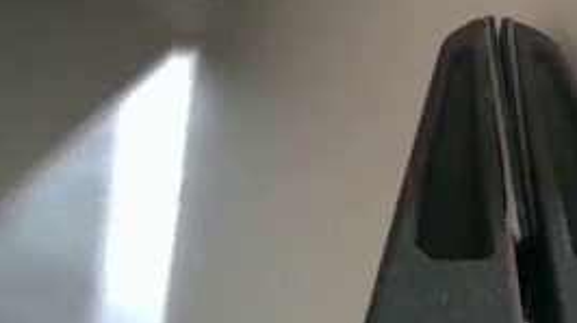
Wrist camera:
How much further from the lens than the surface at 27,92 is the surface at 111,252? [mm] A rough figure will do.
about 127 mm

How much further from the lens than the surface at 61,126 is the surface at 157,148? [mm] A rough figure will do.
about 175 mm

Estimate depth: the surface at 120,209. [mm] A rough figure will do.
about 743 mm

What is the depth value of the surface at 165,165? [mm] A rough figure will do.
about 763 mm

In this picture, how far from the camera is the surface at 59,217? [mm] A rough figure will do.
about 723 mm

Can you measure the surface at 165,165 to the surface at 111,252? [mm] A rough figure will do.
about 98 mm

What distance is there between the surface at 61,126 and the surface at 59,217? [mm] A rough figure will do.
about 154 mm

